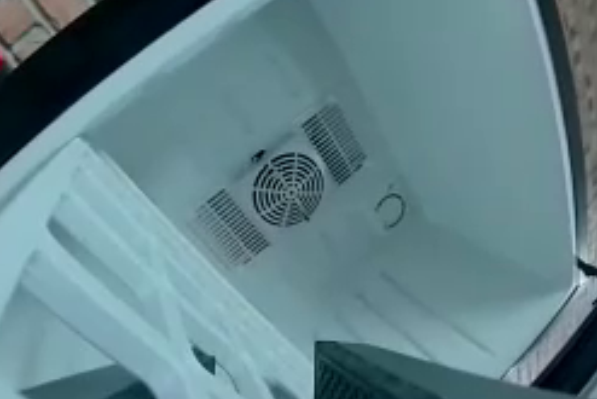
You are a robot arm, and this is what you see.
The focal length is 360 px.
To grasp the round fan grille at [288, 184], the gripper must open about 0.076m.
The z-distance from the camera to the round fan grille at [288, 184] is 0.373m.
